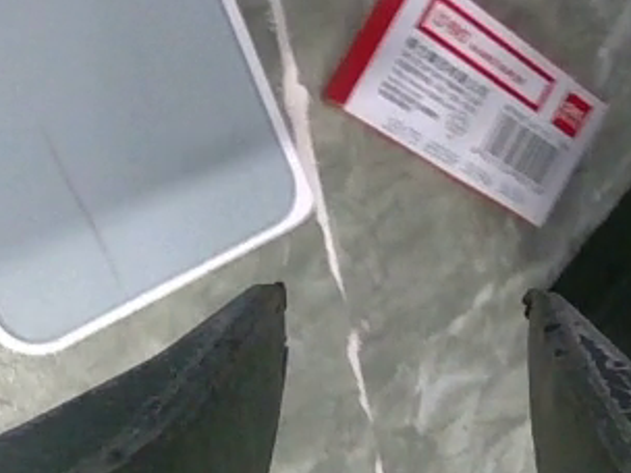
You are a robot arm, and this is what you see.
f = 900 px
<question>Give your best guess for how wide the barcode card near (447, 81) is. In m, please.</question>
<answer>0.037 m</answer>
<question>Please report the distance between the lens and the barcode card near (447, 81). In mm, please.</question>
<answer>215 mm</answer>
